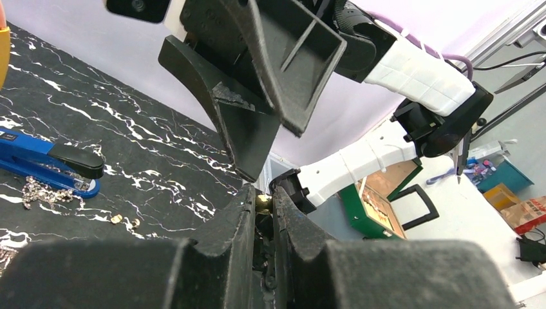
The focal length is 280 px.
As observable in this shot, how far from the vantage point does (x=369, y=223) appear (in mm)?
811

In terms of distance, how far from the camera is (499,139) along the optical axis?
210.2 cm

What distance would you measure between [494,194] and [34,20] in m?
2.553

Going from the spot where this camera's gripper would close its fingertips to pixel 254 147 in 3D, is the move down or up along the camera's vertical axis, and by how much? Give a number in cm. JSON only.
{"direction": "up", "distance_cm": 2.3}

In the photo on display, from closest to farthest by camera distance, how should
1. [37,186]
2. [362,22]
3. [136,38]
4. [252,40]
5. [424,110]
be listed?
[252,40] < [362,22] < [37,186] < [424,110] < [136,38]

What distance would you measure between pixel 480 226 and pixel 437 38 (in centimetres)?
162.8

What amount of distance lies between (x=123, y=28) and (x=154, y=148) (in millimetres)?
263

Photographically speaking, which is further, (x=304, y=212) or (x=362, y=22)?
(x=304, y=212)

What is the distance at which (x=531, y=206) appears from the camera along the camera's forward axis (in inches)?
70.56

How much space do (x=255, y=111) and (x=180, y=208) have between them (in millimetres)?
352

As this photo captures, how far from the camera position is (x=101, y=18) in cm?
55.6

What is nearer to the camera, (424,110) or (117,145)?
(424,110)

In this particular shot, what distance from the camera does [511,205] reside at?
6.151 ft

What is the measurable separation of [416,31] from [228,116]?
656 mm

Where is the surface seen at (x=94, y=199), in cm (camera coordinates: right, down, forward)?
(-25.3, 6.3, 40.4)

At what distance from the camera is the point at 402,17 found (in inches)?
24.48

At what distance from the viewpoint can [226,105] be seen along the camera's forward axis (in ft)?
0.585

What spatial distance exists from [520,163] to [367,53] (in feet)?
7.906

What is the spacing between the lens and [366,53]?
26.9cm

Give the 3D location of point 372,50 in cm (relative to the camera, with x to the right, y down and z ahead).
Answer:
(10.1, -10.4, 26.9)

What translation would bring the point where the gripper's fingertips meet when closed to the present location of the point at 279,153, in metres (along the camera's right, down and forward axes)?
(0.037, -0.029, 0.688)

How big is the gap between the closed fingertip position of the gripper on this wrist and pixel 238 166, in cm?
1.9

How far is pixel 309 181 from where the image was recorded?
1.616 ft

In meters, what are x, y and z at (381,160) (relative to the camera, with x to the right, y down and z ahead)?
(0.187, 0.006, 0.457)

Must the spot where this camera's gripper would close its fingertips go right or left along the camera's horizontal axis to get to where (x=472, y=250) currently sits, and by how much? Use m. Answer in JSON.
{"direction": "right", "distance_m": 0.027}

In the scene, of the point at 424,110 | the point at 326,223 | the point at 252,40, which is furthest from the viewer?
the point at 326,223

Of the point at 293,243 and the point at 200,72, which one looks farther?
the point at 200,72
